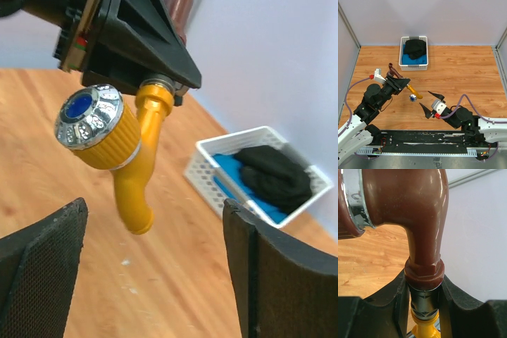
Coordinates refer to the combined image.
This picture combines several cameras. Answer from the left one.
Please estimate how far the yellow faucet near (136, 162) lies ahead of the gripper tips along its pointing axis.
Roughly 3.2 cm
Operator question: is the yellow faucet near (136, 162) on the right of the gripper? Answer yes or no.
No
